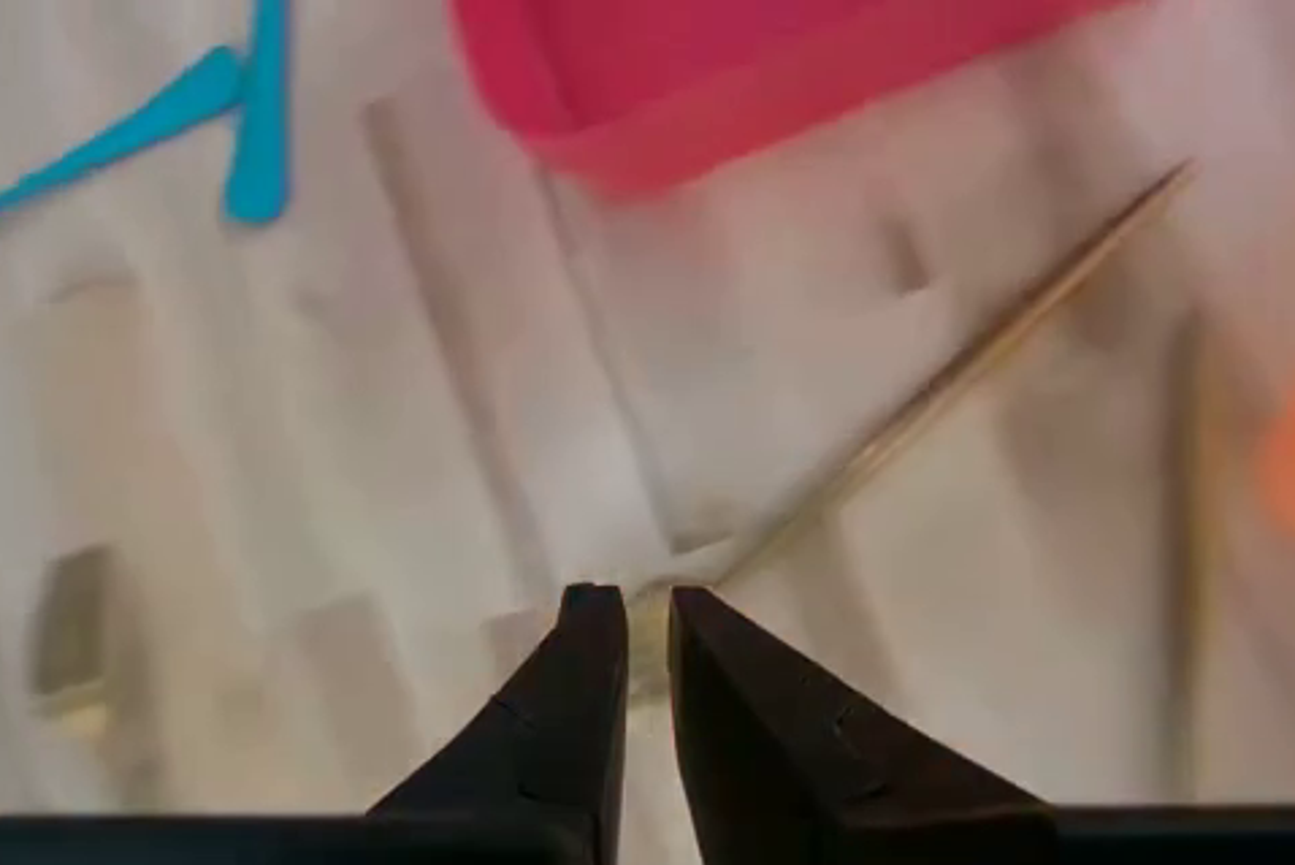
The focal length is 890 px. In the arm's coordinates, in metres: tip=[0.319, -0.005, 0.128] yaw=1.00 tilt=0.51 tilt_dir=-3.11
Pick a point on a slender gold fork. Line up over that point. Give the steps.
Slender gold fork: at (995, 340)
Spot straight below the gripper: (767, 579)
Error right in the picture ≈ 0.057 m
Error up in the picture ≈ 0.061 m
Picture right, in the arm's axes = (cos(yaw), sin(yaw)) = (cos(1.00), sin(1.00)) = (0.540, 0.841)
Picture up, in the arm's axes = (-sin(yaw), cos(yaw)) = (-0.841, 0.540)
Move = error right × picture right + error up × picture up = 0.057 × (0.540, 0.841) + 0.061 × (-0.841, 0.540) = (-0.021, 0.081) m
New position = tip + move = (0.319, -0.005) + (-0.021, 0.081) = (0.298, 0.076) m
Distance to move = √((-0.021)² + 0.081²) = 0.084 m
Lined up before moving (within 0.02 m)? 0.084 ≥ 0.02, so no
